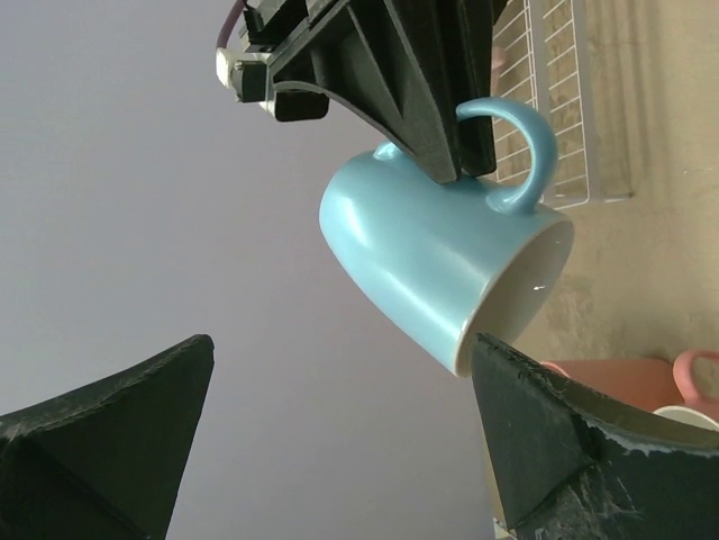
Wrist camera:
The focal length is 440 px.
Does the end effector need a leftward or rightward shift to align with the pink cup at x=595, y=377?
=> right
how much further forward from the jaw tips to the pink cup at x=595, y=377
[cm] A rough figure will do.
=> 10
